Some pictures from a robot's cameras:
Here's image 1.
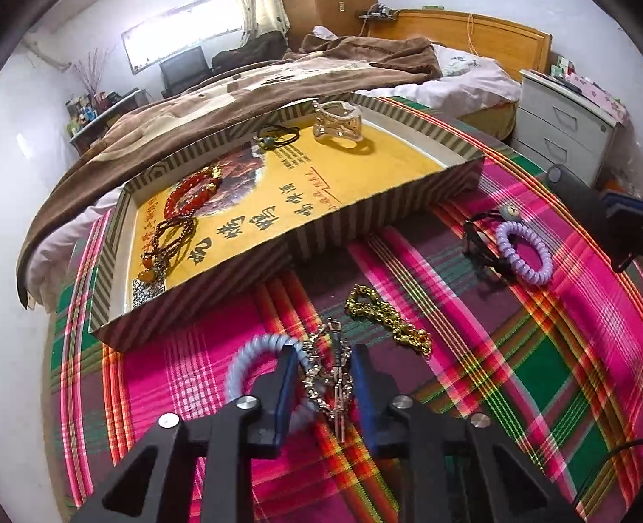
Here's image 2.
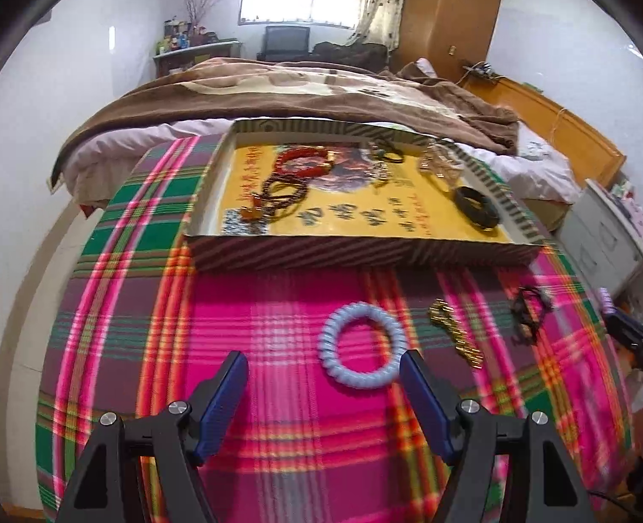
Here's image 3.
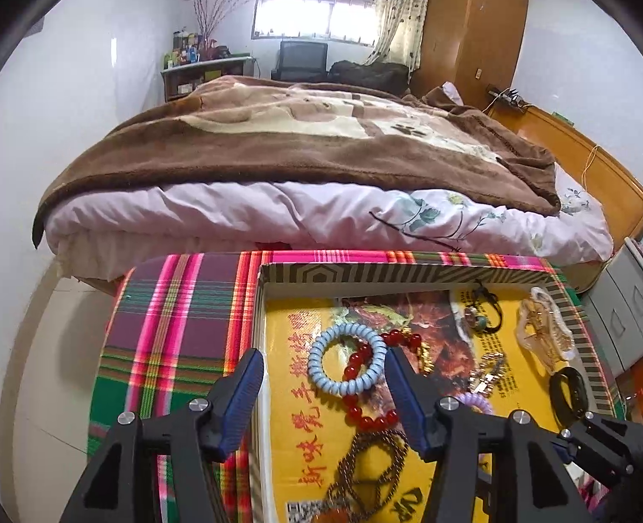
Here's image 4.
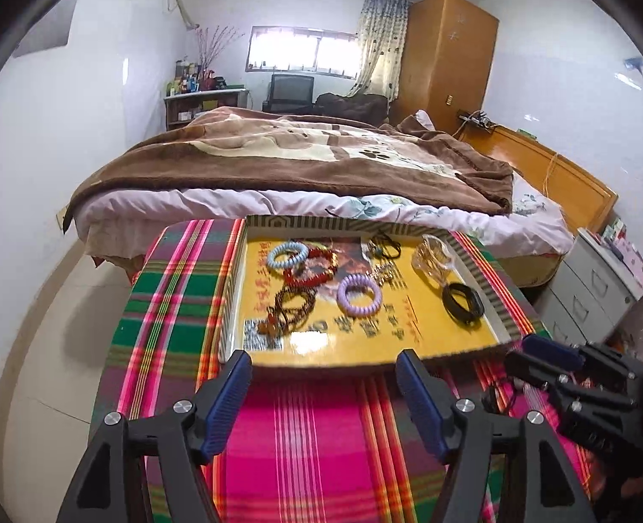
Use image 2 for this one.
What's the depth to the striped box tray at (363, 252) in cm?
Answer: 17.1
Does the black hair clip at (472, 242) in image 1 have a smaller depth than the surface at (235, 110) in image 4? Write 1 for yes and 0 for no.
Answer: 1
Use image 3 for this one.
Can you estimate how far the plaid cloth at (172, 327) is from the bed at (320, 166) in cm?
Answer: 38.6
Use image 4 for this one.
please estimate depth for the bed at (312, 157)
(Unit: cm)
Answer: 86.0
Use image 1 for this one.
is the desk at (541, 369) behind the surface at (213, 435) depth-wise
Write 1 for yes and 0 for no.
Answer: 1
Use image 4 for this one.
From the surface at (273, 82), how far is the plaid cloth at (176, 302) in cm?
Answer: 260.5
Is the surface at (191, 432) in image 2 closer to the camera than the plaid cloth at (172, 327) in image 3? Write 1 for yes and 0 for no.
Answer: 1
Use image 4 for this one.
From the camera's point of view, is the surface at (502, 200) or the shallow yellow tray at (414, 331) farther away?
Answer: surface at (502, 200)
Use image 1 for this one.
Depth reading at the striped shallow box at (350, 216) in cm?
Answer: 15.2
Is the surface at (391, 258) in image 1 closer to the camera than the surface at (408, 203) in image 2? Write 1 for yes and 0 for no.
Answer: 1
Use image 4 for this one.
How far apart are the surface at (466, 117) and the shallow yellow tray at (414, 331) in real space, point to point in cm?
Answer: 217.8
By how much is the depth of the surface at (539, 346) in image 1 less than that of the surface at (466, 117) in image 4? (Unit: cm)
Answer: 155.9
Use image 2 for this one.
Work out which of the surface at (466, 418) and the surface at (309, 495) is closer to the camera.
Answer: surface at (466, 418)
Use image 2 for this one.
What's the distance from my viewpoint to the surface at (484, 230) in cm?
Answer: 24.5
